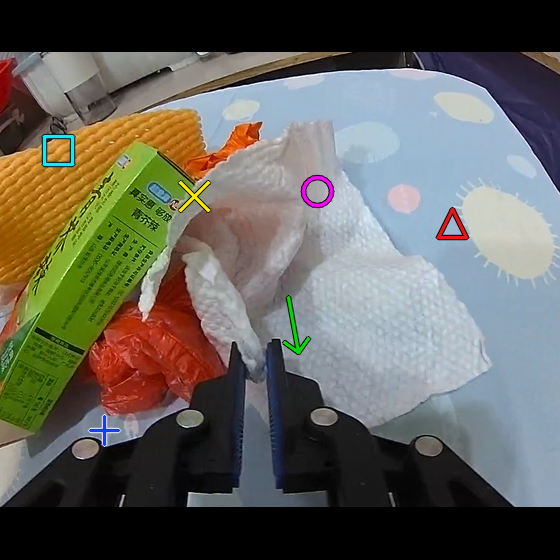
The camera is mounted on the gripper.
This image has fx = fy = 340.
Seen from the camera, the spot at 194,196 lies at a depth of 0.104 meters.
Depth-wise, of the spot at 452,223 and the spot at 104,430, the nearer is the spot at 104,430.
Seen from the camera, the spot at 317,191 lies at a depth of 0.162 meters.
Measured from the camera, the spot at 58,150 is 0.122 meters away.
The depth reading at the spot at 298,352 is 0.143 meters.
